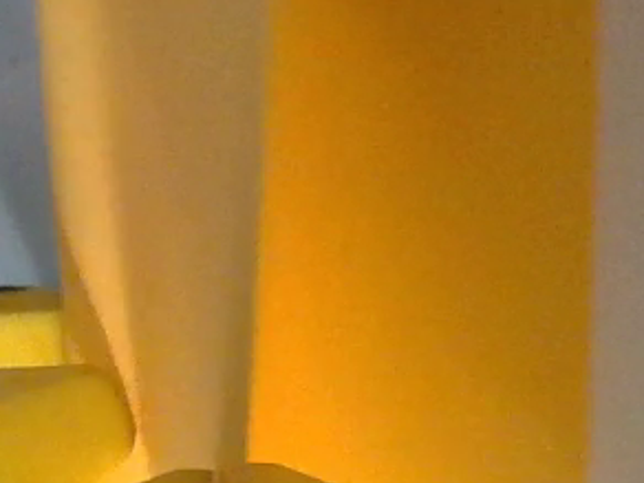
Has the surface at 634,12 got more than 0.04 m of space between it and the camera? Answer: yep
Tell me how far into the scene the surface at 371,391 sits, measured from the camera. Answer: approx. 12.5 cm
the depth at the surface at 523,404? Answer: approx. 10.6 cm
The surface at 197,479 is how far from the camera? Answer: approx. 8.5 cm
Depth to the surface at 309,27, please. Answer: approx. 11.9 cm
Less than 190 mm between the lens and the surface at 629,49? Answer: yep
